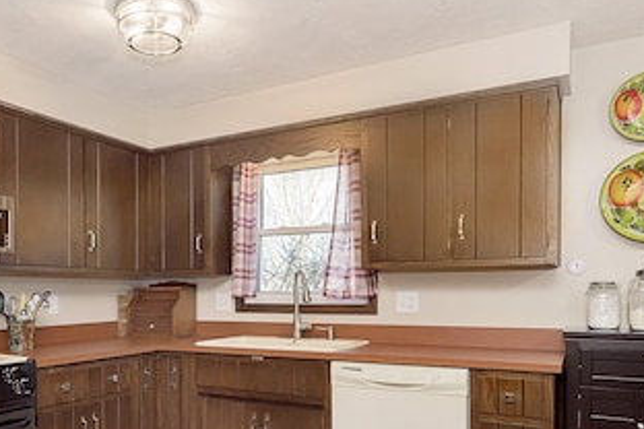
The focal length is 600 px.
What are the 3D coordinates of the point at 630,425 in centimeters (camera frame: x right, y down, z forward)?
(129, 92, 281)

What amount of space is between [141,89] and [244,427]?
213cm

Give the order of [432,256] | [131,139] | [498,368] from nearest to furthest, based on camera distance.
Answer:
[498,368]
[432,256]
[131,139]

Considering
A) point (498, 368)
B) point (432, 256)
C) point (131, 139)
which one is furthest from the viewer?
point (131, 139)

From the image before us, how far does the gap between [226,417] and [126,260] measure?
1.21 m

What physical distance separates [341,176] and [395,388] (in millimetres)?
1431

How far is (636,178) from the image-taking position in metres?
3.35

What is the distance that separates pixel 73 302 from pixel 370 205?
1.97 metres

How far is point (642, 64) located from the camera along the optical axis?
3415 millimetres

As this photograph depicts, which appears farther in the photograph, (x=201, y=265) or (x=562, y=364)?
(x=201, y=265)

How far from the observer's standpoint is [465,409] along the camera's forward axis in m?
2.81

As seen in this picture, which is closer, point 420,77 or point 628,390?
point 628,390

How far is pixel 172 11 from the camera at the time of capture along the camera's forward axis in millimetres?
2546

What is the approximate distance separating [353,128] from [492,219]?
2.95 feet

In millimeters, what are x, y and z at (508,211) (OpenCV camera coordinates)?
(881, 3, 3214)

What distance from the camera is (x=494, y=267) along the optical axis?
3232 millimetres

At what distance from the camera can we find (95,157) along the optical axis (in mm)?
3599

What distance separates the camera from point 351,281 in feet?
12.1

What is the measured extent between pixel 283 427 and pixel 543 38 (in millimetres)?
2305

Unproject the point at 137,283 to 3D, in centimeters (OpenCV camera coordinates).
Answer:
(-138, 51, 429)

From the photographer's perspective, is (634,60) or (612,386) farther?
(634,60)

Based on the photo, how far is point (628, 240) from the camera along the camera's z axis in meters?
3.32

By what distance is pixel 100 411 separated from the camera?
9.80ft
